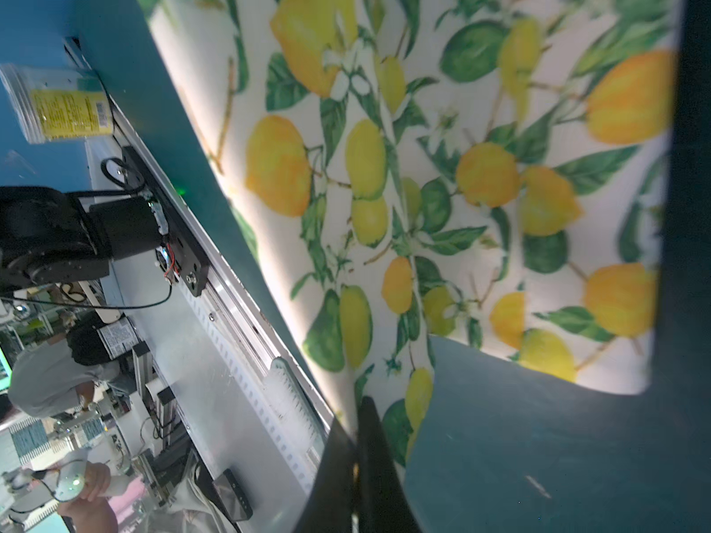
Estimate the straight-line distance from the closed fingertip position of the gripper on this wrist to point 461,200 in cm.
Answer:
9.0

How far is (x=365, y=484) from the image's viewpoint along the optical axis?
0.069m

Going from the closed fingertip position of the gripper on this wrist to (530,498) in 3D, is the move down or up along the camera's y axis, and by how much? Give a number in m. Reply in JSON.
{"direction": "down", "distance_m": 0.060}

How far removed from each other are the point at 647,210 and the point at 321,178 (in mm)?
97

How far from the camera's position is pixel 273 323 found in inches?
10.71

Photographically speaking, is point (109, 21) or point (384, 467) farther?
point (109, 21)

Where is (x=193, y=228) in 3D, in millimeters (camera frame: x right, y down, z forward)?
(-180, -40, 323)

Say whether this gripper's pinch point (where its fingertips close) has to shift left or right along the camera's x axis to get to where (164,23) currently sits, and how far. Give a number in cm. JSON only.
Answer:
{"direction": "left", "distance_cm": 3.4}

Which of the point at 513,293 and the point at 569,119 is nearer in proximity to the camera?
the point at 569,119

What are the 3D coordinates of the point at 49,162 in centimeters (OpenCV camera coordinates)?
(-56.6, -17.8, 52.4)

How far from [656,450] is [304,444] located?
24.4cm

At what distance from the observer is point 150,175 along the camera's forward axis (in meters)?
0.354

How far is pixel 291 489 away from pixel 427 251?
35.6 cm

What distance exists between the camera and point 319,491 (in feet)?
0.222

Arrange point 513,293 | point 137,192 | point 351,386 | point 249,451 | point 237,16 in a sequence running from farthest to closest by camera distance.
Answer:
point 249,451 > point 137,192 > point 513,293 > point 351,386 > point 237,16

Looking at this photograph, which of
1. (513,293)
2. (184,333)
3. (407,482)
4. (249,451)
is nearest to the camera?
(513,293)

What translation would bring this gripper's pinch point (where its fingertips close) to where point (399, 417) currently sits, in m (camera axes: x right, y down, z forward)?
(0.018, 0.003, 0.013)

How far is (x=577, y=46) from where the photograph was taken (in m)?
0.086

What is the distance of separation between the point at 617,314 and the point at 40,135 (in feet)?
1.852

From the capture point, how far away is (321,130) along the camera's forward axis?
0.084m

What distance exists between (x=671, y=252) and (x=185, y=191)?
1.158 ft

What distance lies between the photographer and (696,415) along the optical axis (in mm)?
104

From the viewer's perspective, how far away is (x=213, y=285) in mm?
334

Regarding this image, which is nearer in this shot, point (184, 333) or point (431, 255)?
point (431, 255)

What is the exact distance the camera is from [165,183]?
1.101ft

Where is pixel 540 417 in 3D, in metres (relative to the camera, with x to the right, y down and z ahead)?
(0.082, 0.063, 0.139)

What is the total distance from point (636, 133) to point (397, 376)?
0.327ft
